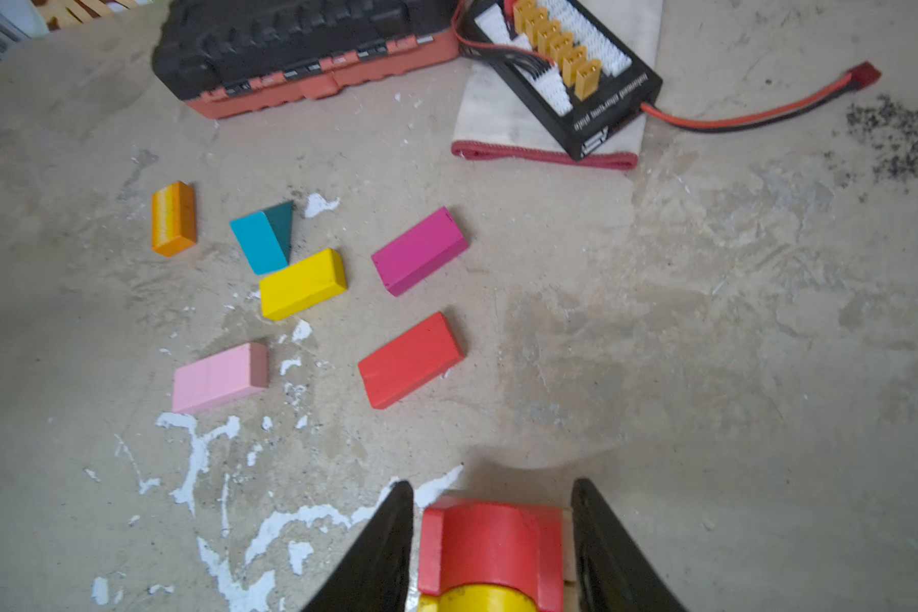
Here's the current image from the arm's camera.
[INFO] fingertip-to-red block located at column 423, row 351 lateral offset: left by 36 mm
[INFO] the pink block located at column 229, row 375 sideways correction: left by 169 mm
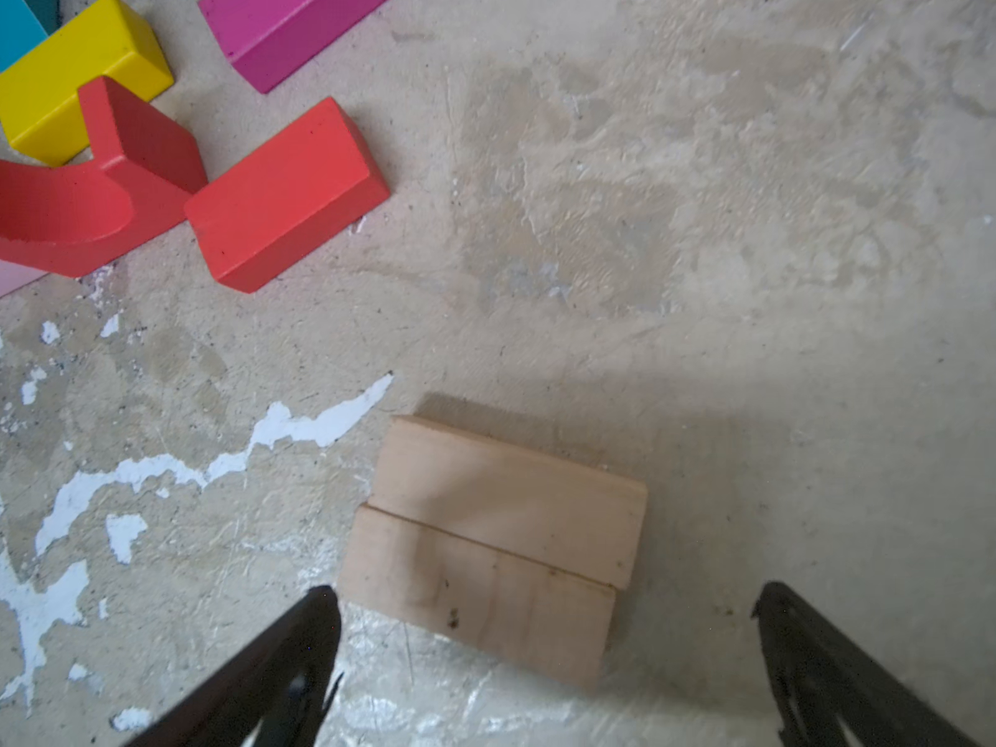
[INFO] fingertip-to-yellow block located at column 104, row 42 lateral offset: left by 156 mm
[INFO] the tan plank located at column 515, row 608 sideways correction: left by 6 mm
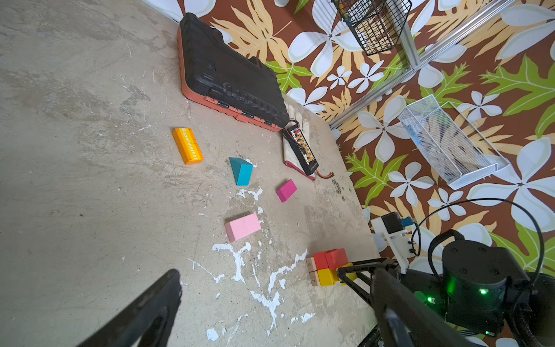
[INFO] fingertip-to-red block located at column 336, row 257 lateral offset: right by 125 mm
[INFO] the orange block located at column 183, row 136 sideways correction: left by 147 mm
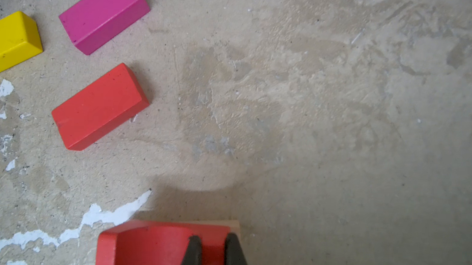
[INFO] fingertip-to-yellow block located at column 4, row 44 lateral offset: left by 152 mm
